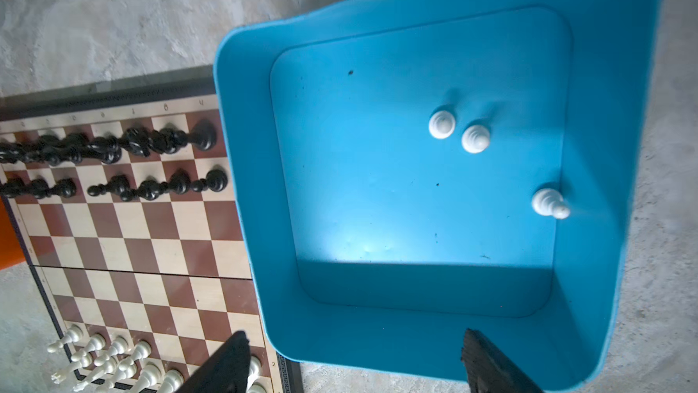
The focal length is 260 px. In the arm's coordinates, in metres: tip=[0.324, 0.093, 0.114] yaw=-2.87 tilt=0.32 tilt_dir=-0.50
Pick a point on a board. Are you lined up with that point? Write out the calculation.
Board: at (139, 267)
Spot straight below the gripper: (385, 232)
Error right in the picture ≈ -0.221 m
Error up in the picture ≈ -0.047 m
Picture right, in the arm's axes = (cos(yaw), sin(yaw)) = (cos(-2.87), sin(-2.87)) = (-0.963, -0.268)
Picture up, in the arm's axes = (-sin(yaw), cos(yaw)) = (0.268, -0.963)
Move = error right * picture right + error up * picture up = -0.221 * (-0.963, -0.268) + (-0.047) * (0.268, -0.963) = (0.200, 0.104) m
Target = tip + move = (0.324, 0.093) + (0.200, 0.104) = (0.524, 0.197) m
Distance to move = sqrt(0.200^2 + 0.104^2) = 0.225 m
Lined up (within 0.02 m)? 0.225 >= 0.02, so no
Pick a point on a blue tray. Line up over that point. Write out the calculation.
Blue tray: at (403, 246)
Spot straight below the gripper: (385, 232)
Error right in the picture ≈ 0.013 m
Error up in the picture ≈ -0.008 m
Picture right, in the arm's axes = (cos(yaw), sin(yaw)) = (cos(-2.87), sin(-2.87)) = (-0.963, -0.268)
Picture up, in the arm's axes = (-sin(yaw), cos(yaw)) = (0.268, -0.963)
Move = error right * picture right + error up * picture up = 0.013 * (-0.963, -0.268) + (-0.008) * (0.268, -0.963) = (-0.015, 0.004) m
Target = tip + move = (0.324, 0.093) + (-0.015, 0.004) = (0.309, 0.097) m
Distance to move = sqrt((-0.015)^2 + 0.004^2) = 0.016 m
Lined up to begin with (within 0.02 m)? 0.016 < 0.02, so yes
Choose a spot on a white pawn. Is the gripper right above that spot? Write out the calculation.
White pawn: at (72, 336)
Spot straight below the gripper: (385, 232)
Error right in the picture ≈ -0.324 m
Error up in the picture ≈ -0.130 m
Picture right, in the arm's axes = (cos(yaw), sin(yaw)) = (cos(-2.87), sin(-2.87)) = (-0.963, -0.268)
Picture up, in the arm's axes = (-sin(yaw), cos(yaw)) = (0.268, -0.963)
Move = error right * picture right + error up * picture up = -0.324 * (-0.963, -0.268) + (-0.130) * (0.268, -0.963) = (0.277, 0.212) m
Target = tip + move = (0.324, 0.093) + (0.277, 0.212) = (0.601, 0.305) m
Distance to move = sqrt(0.277^2 + 0.212^2) = 0.349 m
Lined up (within 0.02 m)? 0.349 >= 0.02, so no
